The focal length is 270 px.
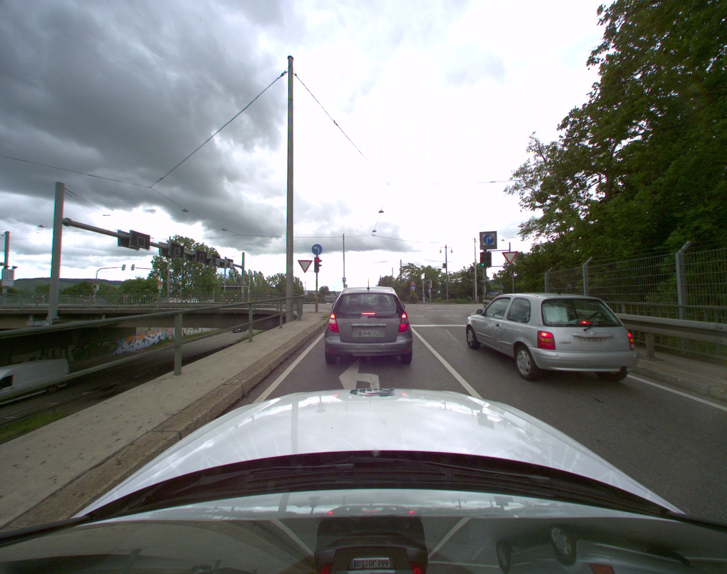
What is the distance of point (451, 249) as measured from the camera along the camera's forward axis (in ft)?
96.6

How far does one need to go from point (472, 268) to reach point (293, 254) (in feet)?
142

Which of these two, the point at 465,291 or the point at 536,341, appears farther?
the point at 465,291

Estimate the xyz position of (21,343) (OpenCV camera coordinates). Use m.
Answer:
(-33.63, 5.57, 26.33)

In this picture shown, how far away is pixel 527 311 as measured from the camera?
493 cm

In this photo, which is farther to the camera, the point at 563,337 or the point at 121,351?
the point at 121,351

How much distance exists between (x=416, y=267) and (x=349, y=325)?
7037cm

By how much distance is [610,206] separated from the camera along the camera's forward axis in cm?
957

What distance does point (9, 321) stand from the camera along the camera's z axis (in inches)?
720

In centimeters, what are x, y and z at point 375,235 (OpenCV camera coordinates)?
(91, -671, 3711)

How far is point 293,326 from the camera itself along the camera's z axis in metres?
9.69

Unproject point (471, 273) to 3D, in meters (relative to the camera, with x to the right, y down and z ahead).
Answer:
(18.92, -2.12, 50.16)

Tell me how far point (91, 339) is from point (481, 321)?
45.6m

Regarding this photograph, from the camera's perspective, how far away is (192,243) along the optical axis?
3112 inches

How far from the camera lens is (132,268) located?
148 ft

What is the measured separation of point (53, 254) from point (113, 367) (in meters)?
19.2

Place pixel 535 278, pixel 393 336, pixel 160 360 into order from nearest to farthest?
1. pixel 393 336
2. pixel 535 278
3. pixel 160 360

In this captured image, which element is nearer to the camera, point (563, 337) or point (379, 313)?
point (563, 337)

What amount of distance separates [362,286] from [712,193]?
10323mm

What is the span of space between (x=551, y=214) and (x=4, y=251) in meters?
66.7

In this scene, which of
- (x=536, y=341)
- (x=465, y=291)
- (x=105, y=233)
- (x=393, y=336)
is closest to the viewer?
(x=536, y=341)

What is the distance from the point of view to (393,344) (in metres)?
5.14

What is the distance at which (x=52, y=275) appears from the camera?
16537mm
